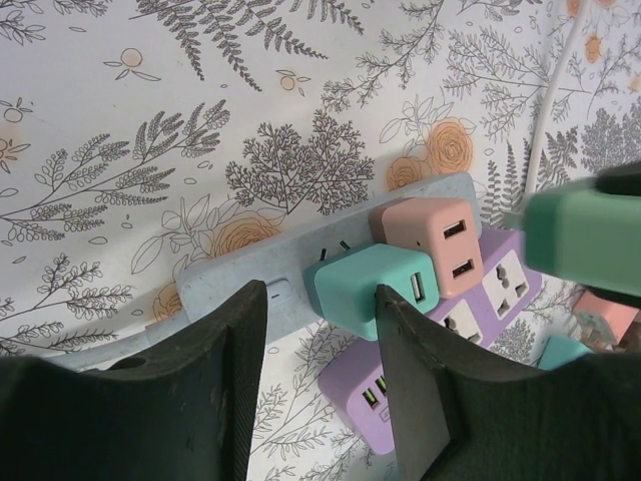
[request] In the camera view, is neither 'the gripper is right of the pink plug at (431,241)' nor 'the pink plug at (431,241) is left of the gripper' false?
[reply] no
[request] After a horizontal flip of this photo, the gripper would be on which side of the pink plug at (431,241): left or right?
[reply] right
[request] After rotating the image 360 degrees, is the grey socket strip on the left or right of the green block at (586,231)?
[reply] left
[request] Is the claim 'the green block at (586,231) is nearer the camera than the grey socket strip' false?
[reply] no
